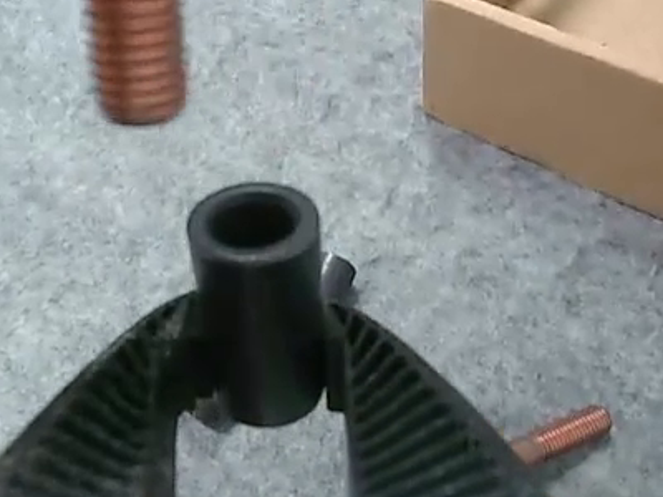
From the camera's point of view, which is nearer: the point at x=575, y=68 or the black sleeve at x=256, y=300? The black sleeve at x=256, y=300 is nearer the lens.
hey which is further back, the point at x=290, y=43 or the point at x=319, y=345 The point at x=290, y=43, by depth.
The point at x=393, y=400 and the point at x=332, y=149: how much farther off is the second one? It's 20.4 cm deeper.
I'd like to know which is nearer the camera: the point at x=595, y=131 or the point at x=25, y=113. The point at x=595, y=131 is the nearer one.
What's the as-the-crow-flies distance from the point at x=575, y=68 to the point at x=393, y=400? ~17.3 cm
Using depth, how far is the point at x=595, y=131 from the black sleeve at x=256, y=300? They're about 18.7 cm apart.
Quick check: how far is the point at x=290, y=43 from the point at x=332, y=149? Roughly 6.9 cm.
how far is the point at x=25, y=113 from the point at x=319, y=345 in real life About 27.4 cm.
